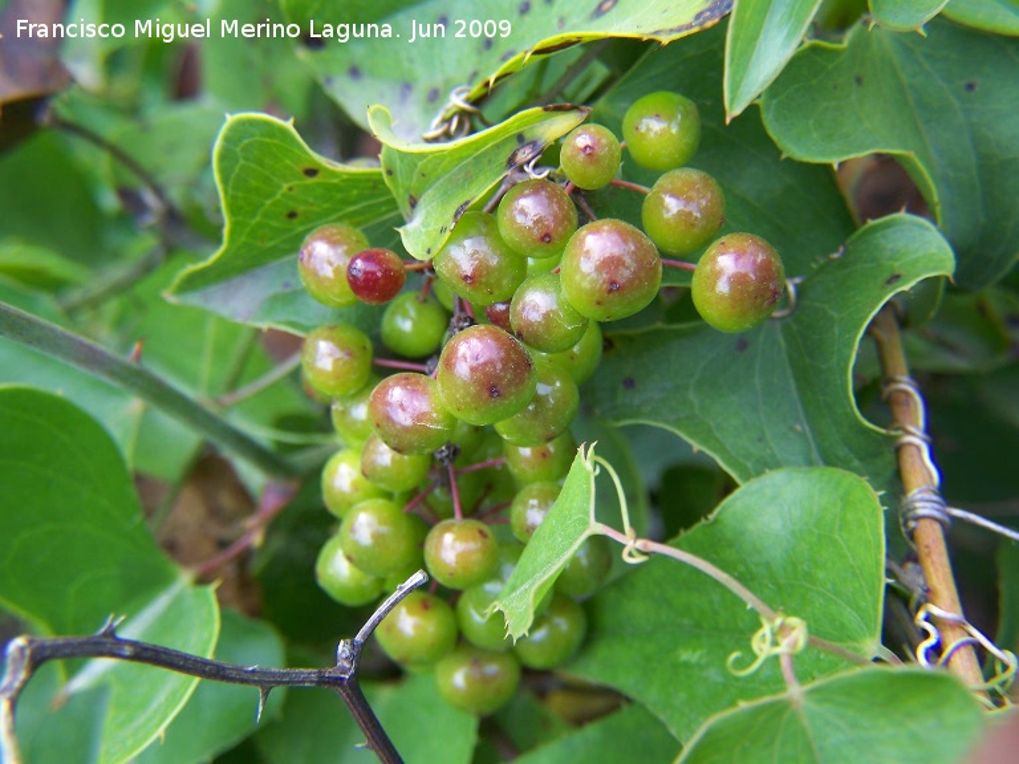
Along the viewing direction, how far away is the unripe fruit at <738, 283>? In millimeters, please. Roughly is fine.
108mm
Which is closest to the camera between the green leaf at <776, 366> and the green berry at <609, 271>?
the green berry
